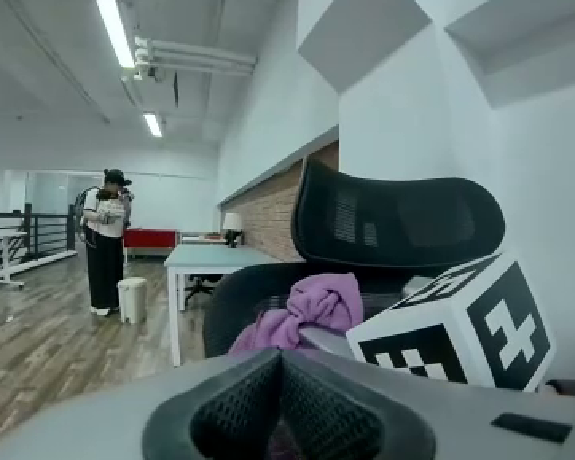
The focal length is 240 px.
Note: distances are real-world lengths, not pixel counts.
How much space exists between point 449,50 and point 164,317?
280.3cm

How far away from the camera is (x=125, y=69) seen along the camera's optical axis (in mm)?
2264

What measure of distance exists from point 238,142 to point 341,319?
3.093m

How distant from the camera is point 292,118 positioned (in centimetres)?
136.2

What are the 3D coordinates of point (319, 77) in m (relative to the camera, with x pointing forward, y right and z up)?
(1.063, 0.162, 0.753)

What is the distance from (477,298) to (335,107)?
1.016m

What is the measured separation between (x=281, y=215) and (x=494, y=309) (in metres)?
1.799

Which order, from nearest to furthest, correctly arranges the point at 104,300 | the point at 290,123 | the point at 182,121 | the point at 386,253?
1. the point at 386,253
2. the point at 290,123
3. the point at 104,300
4. the point at 182,121

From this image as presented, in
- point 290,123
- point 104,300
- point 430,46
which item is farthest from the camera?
point 104,300

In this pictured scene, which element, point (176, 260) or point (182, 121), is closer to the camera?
point (176, 260)

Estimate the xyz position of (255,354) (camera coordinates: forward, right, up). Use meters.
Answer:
(0.097, -0.014, -0.054)

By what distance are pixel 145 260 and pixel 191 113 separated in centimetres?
323.5

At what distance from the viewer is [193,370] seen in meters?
0.081

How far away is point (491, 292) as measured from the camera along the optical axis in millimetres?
82

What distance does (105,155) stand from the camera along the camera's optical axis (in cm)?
428.3

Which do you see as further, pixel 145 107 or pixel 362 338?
pixel 145 107

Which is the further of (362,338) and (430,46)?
(430,46)

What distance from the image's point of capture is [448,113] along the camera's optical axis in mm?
410

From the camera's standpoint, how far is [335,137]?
106.4cm

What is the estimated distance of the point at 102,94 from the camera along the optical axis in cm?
326.2

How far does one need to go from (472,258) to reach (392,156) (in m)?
0.331

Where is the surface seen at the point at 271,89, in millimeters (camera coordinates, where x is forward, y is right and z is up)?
(1778, -121, 1137)

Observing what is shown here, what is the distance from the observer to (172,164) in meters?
4.714
